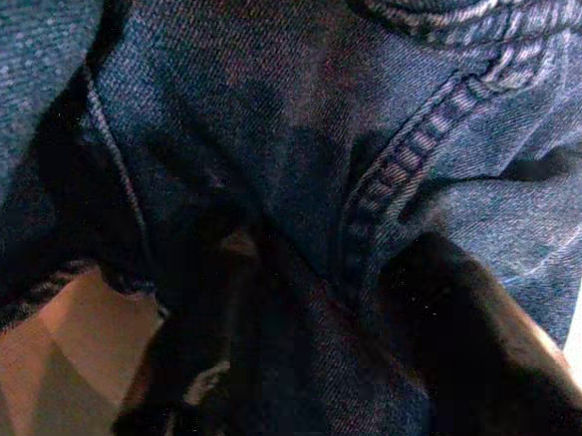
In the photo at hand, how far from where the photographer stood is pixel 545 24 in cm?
8.0

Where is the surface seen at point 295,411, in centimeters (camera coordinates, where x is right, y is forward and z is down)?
(0.1, 8.5, 4.1)

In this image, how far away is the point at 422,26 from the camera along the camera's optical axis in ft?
0.247

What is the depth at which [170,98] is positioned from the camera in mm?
80

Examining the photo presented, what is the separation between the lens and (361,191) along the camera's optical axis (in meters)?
0.084

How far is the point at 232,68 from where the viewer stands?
0.075 metres

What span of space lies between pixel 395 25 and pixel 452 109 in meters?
0.021

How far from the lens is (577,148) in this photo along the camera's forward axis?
10.6 cm

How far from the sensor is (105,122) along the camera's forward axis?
85mm

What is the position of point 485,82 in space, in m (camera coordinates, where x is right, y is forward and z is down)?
(0.040, 0.083, -0.028)

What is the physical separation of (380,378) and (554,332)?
0.179 feet

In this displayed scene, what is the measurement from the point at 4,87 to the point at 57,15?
12mm

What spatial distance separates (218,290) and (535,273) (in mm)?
84

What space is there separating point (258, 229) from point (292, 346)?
2.8 cm

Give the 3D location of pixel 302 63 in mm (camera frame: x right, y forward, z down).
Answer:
(2, 77, -29)

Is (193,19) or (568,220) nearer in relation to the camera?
(193,19)

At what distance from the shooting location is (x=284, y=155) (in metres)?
0.085

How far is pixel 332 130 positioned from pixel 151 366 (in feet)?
0.176

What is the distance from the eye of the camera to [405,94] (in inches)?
3.22
